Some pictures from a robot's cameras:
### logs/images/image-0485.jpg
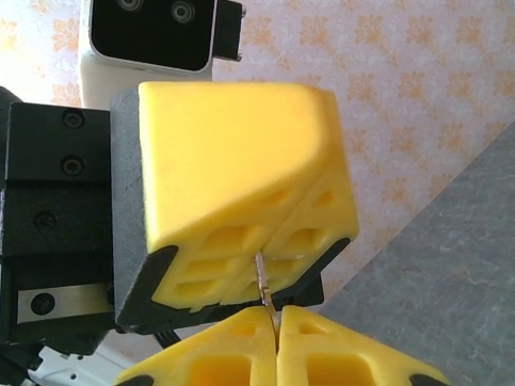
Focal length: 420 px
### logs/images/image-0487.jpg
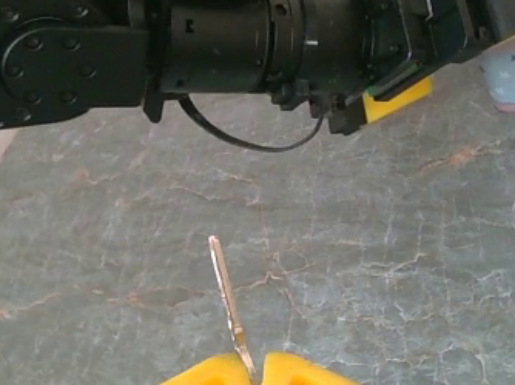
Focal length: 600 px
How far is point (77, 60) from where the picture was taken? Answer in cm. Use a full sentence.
From the viewpoint of this photo, point (77, 60) is 23.0 centimeters away.
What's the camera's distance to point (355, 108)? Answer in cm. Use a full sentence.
The distance between the lens and point (355, 108) is 36.5 centimeters.
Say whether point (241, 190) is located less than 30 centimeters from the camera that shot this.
No
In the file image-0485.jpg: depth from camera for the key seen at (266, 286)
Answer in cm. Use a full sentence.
From where the picture was taken, the key seen at (266, 286) is about 9.5 centimeters away.
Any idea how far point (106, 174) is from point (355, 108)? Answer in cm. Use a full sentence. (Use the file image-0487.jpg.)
Point (106, 174) and point (355, 108) are 30.2 centimeters apart.
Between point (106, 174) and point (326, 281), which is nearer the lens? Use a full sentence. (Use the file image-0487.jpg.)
For point (326, 281) versus point (106, 174), closer to the camera is point (326, 281).
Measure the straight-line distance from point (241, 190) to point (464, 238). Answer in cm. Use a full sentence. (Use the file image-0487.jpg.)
A string stretched from point (241, 190) to point (464, 238) would measure 18.3 centimeters.
